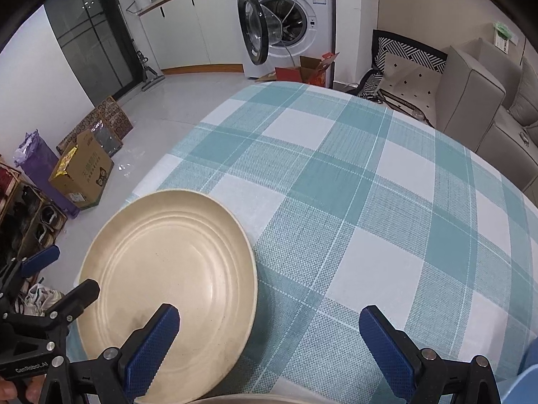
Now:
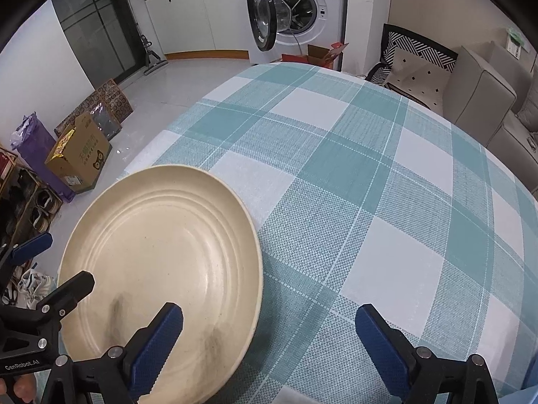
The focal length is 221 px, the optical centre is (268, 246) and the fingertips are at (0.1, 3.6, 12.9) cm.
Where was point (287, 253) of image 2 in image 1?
[279, 263]
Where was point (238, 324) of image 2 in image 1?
[238, 325]
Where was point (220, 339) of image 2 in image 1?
[223, 338]
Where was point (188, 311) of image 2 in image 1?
[196, 315]
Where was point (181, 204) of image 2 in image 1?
[186, 224]
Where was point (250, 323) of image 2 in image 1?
[247, 323]
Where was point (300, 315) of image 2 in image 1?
[291, 315]
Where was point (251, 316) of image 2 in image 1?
[248, 318]
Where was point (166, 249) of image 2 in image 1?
[175, 263]
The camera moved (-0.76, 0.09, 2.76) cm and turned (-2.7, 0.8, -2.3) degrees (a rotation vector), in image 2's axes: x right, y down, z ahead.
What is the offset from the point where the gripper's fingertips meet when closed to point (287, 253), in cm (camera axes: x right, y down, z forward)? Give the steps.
Same point in image 1: (279, 263)
Lens distortion: small
With the camera's turn undone = (279, 263) rotated by (2.7, -0.8, 2.3) degrees = (275, 253)
Disparity in x = 275 − 287 = -12 px
Pixels from centre = 275 − 268 = 7 px
Depth = (focal length × move right − pixels from centre × move ahead) / disparity = (221 × (-0.76) − 7 × 2.76) / (-12) = (-167.96 − 19.32) / (-12) = -187.28 / (-12) = 15.6 cm
Right of the camera = (x − centre x) × depth / focal length = (287 − 268) × 15.6 / 221 = 1.3 cm
Down from the camera = (y − centre y) × depth / focal length = (253 − 246) × 15.6 / 221 = 0.5 cm
Offset = (right, down, depth) − fingertips = (1.3, 0.5, 15.6) − (0.1, 3.6, 12.9) = (1.2, -3.1, 2.7) cm
Is that point where the fingertips would close? no
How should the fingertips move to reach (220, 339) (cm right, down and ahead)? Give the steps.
Same point in image 1: (223, 338)
Lens distortion: small
With the camera's turn undone = (223, 338) rotated by (2.7, -0.8, 2.3) degrees = (217, 324)
Disparity in y = 324 − 339 = -15 px
Pixels from centre = 324 − 246 = 78 px
Depth = (focal length × move down − pixels from centre × move ahead) / disparity = (221 × 0.09 − 78 × 2.76) / (-15) = (19.89 − 215.28) / (-15) = -195.39 / (-15) = 13.0 cm
Right of the camera ≈ -3.0 cm
Down from the camera ≈ 6.0 cm
Offset = (right, down, depth) − fingertips = (-3.0, 6.0, 13.0) − (0.1, 3.6, 12.9) = (-3.1, 2.4, 0.1) cm
Is that point where the fingertips would close? no
